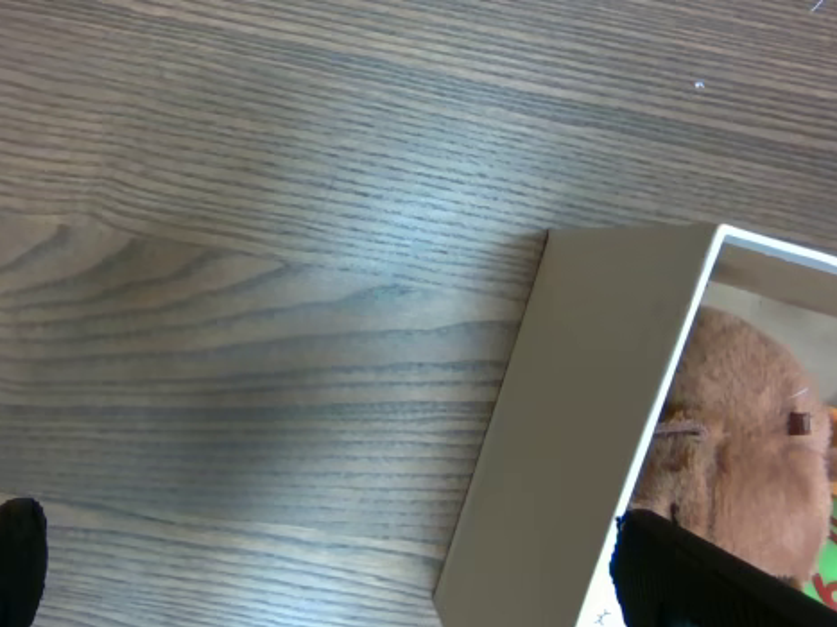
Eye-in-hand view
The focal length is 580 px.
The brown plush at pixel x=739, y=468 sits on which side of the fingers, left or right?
right
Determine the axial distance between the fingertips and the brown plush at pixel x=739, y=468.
6.2 cm
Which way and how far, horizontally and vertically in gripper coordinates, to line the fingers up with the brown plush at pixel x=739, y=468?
right: 11.9 cm and down: 4.0 cm
